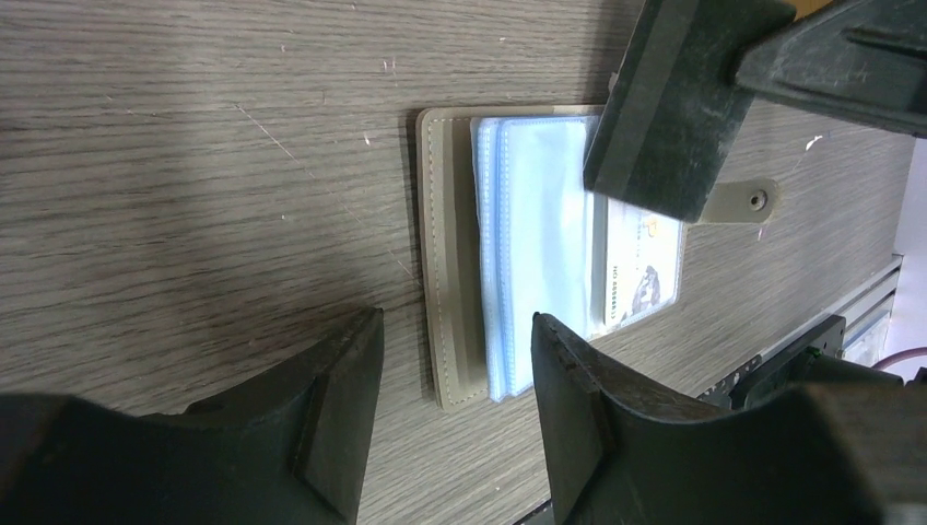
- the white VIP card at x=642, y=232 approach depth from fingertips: 65 millimeters
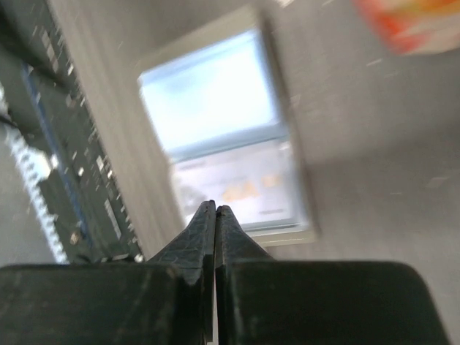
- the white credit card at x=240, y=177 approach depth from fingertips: 59 millimeters
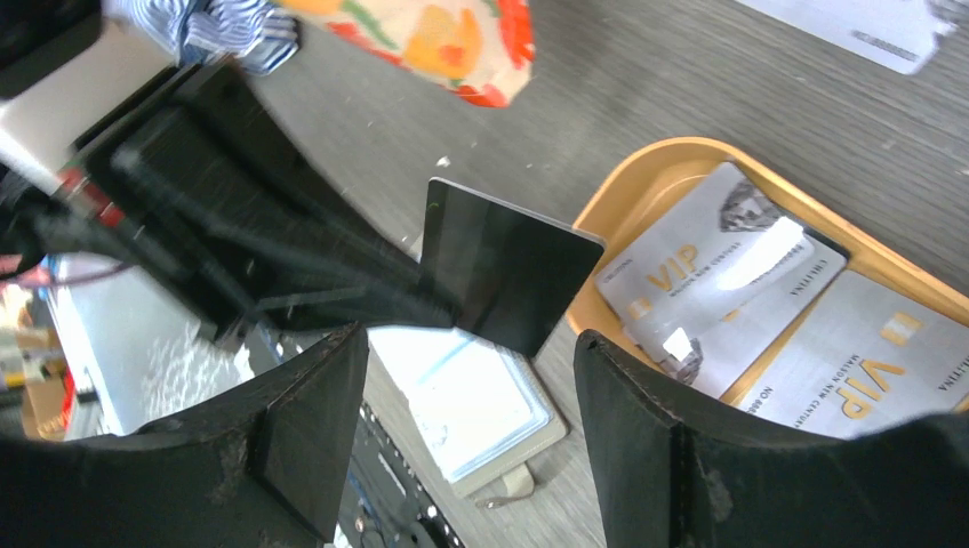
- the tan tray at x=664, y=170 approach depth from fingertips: 107 millimeters
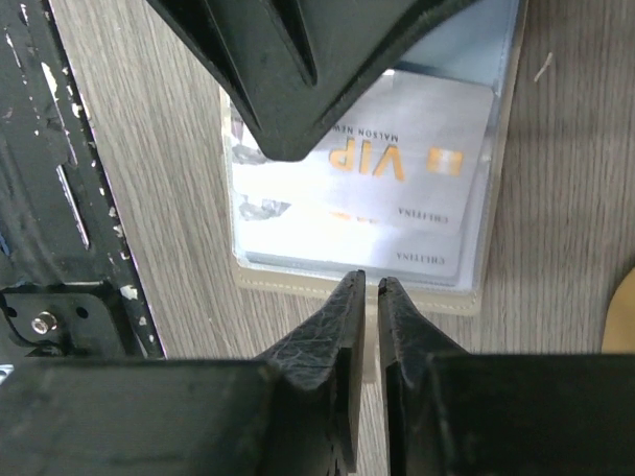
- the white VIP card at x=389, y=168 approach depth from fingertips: 37 millimeters
